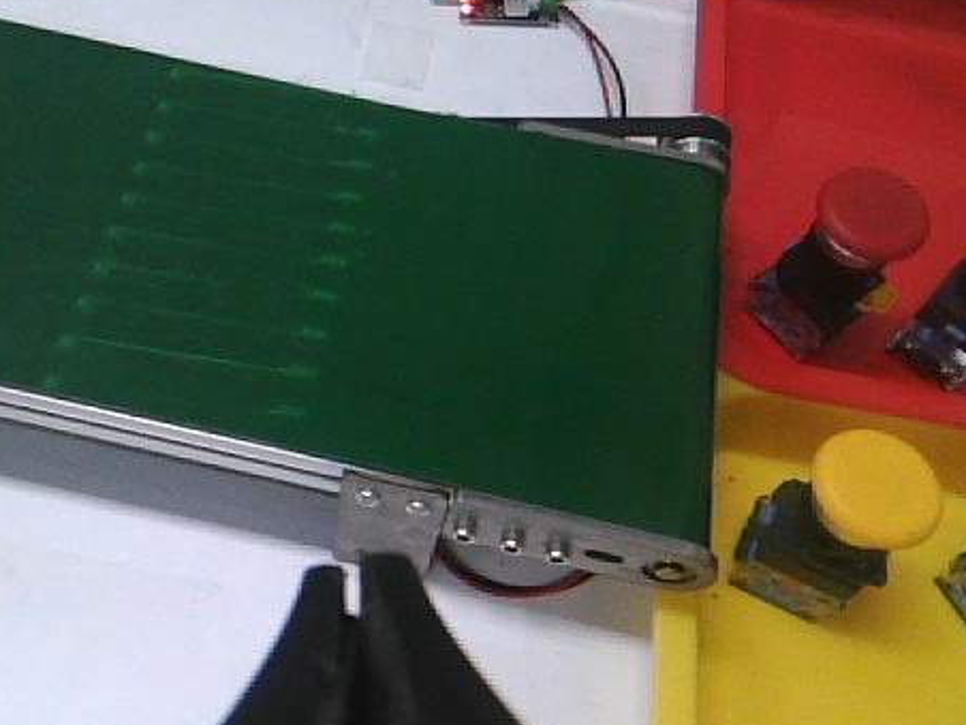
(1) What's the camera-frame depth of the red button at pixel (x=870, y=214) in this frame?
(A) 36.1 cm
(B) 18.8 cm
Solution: A
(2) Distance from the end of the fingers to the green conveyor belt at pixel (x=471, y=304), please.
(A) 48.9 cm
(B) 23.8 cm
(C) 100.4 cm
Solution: B
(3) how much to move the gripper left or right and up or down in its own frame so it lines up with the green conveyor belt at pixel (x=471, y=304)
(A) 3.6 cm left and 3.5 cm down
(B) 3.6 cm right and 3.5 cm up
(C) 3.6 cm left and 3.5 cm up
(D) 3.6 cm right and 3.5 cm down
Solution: D
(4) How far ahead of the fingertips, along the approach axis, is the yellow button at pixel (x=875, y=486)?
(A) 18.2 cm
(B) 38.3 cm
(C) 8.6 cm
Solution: A
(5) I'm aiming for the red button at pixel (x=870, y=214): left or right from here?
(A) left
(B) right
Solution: B
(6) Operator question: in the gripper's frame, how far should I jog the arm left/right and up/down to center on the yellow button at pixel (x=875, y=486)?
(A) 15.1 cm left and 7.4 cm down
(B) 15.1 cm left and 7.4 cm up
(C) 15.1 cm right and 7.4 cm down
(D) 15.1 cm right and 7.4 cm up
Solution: C
